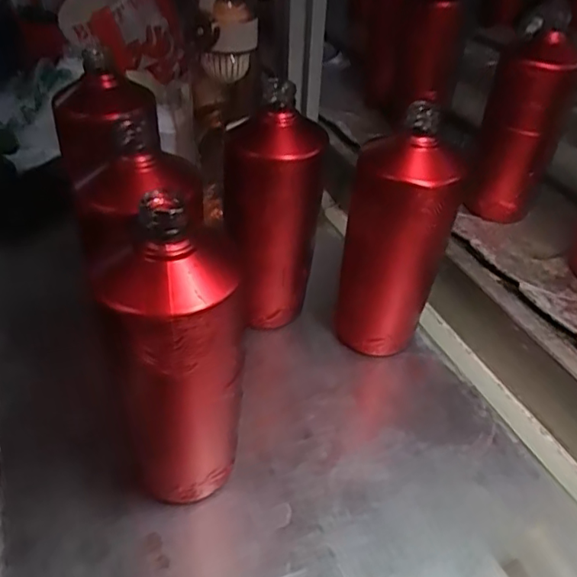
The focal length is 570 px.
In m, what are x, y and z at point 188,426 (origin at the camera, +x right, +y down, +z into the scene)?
(-0.061, 0.083, 0.342)

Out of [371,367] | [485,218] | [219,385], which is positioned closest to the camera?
[219,385]

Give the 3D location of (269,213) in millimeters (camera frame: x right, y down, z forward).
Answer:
(-15, -61, 463)

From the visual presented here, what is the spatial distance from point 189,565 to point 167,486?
0.051 meters

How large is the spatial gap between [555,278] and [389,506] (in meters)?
0.326

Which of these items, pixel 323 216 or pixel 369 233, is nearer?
pixel 369 233

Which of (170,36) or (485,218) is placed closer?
(485,218)

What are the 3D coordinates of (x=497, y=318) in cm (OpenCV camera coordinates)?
(19.2, 2.8, 52.0)

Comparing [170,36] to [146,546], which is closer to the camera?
[146,546]

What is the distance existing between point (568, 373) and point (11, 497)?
43.1 cm

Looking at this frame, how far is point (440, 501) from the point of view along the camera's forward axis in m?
0.415

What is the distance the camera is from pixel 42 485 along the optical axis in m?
0.403

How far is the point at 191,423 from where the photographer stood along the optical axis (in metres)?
0.341

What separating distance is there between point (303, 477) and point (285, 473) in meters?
0.014

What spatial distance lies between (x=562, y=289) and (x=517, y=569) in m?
0.303

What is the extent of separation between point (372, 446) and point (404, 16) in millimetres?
735

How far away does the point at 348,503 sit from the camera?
1.337ft

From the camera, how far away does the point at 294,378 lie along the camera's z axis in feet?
1.613

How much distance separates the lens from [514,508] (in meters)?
0.412

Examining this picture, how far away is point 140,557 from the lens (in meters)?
0.365

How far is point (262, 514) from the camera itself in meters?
0.396

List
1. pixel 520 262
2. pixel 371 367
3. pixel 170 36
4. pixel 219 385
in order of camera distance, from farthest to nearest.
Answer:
pixel 170 36 → pixel 520 262 → pixel 371 367 → pixel 219 385

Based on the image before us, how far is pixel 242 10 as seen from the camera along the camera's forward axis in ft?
2.072
